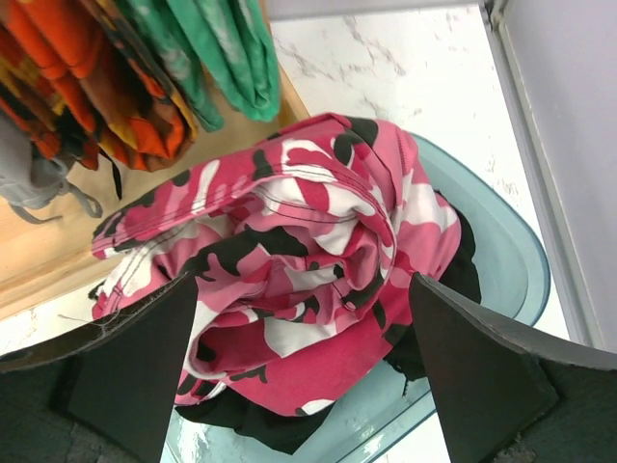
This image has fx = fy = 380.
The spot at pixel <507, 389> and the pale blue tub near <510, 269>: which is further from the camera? pale blue tub near <510, 269>
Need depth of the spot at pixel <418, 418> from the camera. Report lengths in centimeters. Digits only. 26.9
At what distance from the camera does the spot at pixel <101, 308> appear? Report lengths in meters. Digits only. 0.301
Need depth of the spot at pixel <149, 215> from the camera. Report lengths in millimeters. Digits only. 286
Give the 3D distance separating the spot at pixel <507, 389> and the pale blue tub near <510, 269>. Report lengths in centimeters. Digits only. 27.9
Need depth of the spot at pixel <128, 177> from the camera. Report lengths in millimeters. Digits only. 487
